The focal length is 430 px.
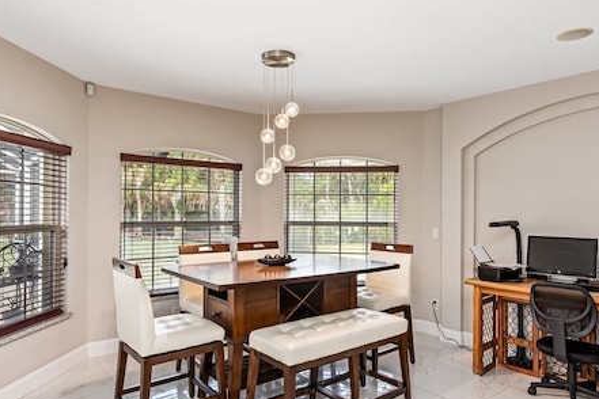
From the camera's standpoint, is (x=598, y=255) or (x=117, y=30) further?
(x=598, y=255)

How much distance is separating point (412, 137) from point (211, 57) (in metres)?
2.56

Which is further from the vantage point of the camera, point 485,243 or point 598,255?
point 485,243

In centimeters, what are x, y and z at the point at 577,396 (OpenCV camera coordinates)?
(206, 146, 315)

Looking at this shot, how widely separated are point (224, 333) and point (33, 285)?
171 centimetres

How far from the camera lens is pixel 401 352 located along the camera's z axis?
2857 mm

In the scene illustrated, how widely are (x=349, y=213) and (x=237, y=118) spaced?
170 cm

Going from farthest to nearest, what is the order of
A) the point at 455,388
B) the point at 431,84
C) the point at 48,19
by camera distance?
the point at 431,84
the point at 455,388
the point at 48,19

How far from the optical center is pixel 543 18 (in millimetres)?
2537

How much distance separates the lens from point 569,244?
11.4 feet

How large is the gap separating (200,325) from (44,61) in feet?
7.76

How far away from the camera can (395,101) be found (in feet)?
14.6

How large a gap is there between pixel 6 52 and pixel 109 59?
65cm

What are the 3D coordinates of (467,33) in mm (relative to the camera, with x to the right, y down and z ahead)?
(1069, -1054, 2750)

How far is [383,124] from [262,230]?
1.85 metres

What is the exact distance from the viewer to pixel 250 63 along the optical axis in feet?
10.8

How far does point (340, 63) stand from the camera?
3.31 meters

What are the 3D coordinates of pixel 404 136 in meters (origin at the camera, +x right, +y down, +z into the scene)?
(1.18, -0.71, 4.86)

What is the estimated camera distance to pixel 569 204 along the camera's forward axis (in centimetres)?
368

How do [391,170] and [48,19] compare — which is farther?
[391,170]

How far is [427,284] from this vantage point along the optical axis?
473 cm

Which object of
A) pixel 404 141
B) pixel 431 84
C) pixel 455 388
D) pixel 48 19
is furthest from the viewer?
pixel 404 141

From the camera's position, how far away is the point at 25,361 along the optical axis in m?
3.09
